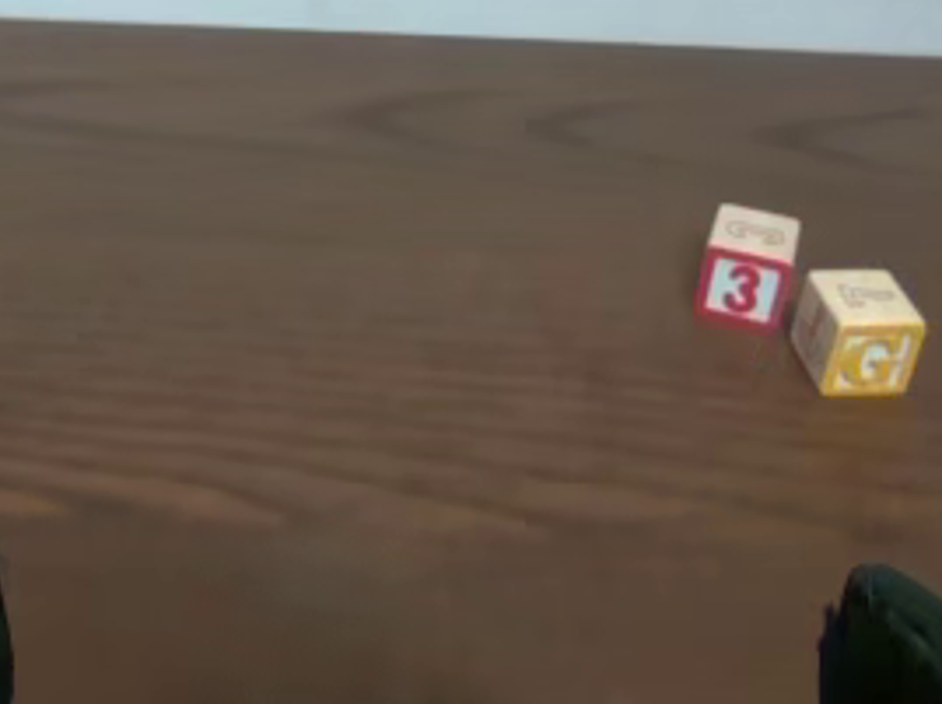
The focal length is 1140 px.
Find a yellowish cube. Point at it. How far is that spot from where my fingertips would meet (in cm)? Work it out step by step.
Where the fingertips would meet: pixel (411, 622), depth ~ 9.5 cm
Yellowish cube: pixel (859, 327), depth ~ 36.1 cm
Ahead = object depth - fingertip depth = 36.1 - 9.5 = 26.6 cm
Right of the fingertips ~ 14.0 cm
Down from the fingertips ~ 0.1 cm
Distance = sqrt(ahead**2 + right**2 + down**2) = sqrt(26.6**2 + 14.0**2 + 0.1**2) = 30.1 cm
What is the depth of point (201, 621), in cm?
29.2
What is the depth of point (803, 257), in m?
0.447
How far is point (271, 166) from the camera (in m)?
0.496
